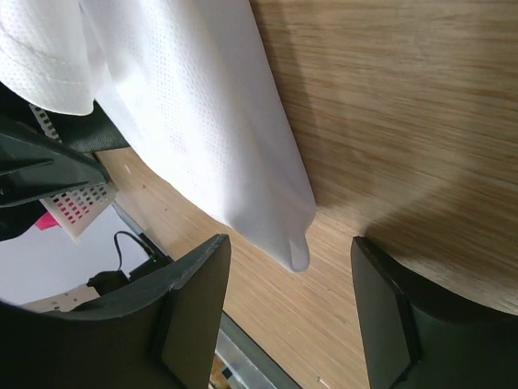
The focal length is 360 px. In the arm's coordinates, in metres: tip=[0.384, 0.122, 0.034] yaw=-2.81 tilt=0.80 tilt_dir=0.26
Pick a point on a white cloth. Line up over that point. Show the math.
White cloth: pixel (166, 51)
Where the gripper would land: (288, 241)
Gap right in the image ≈ -0.040 m
Gap up in the image ≈ 0.072 m
Image right, in the arm's axes = (cos(yaw), sin(yaw)) = (cos(-2.81), sin(-2.81)) = (-0.946, -0.326)
Image up, in the arm's axes = (-sin(yaw), cos(yaw)) = (0.326, -0.946)
Move = gap right × image right + gap up × image up = -0.040 × (-0.946, -0.326) + 0.072 × (0.326, -0.946) = (0.061, -0.055) m
Target = tip + move = (0.384, 0.122) + (0.061, -0.055) = (0.445, 0.067) m
Distance to move = √(0.061² + (-0.055)²) = 0.082 m
Already lined up (within 0.02 m)? 0.082 ≥ 0.02, so no
